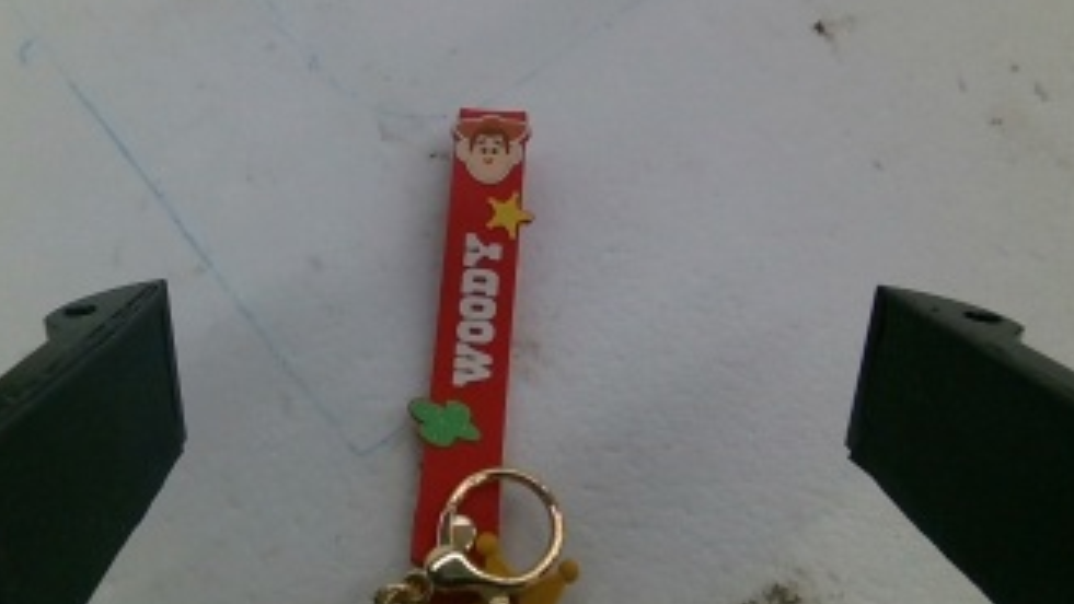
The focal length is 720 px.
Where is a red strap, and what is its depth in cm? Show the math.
Location: (461, 415)
Edges: (449, 493), (495, 112)
Span in pixels = sqrt((495 - 449)^2 + (493 - 112)^2) = 384 px
Real span ≈ 8.6 cm
Distance from the camera = focal length * real span / span in pixels = 720 * 8.6 / 384 = 16.1 cm
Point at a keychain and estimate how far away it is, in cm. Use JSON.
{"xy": [464, 599], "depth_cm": 13.5}
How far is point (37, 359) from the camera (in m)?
0.075
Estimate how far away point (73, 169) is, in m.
0.180
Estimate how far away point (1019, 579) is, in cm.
7.3
